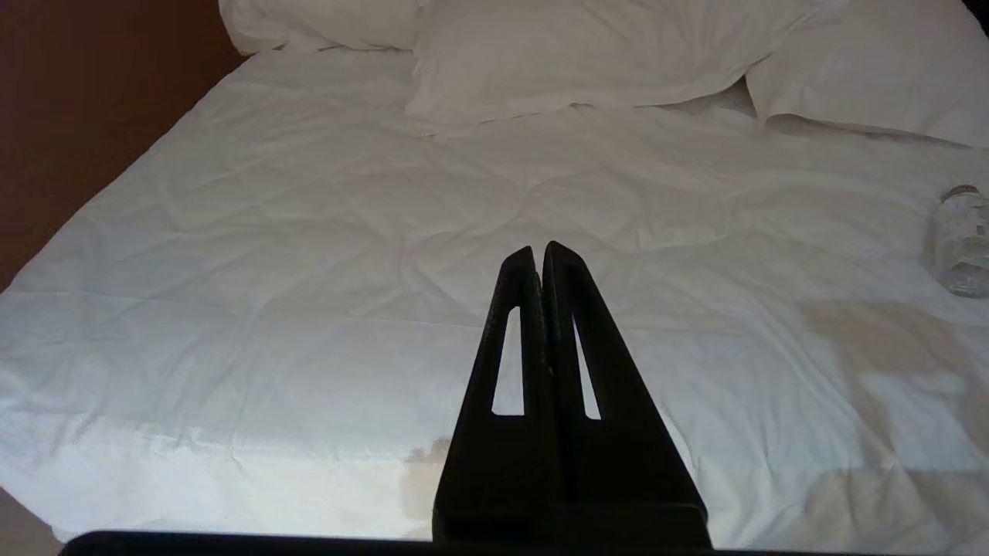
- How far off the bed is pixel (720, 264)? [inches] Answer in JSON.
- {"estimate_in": 0.0}
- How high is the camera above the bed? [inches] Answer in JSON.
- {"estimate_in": 17.0}
